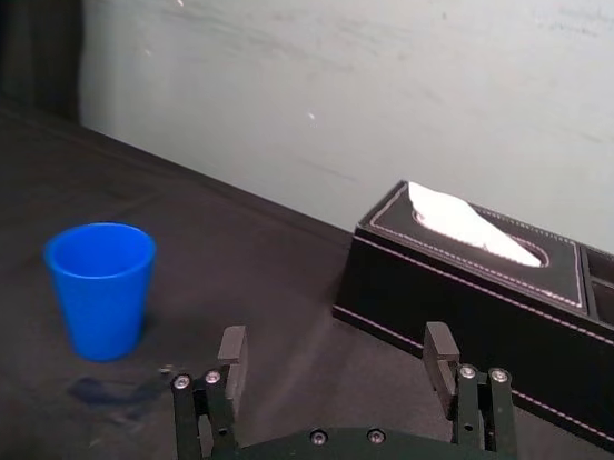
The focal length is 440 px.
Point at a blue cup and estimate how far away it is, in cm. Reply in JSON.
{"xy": [101, 287], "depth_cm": 26.3}
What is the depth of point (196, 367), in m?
0.314
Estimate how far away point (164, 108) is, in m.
0.933
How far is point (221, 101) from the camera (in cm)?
85.9
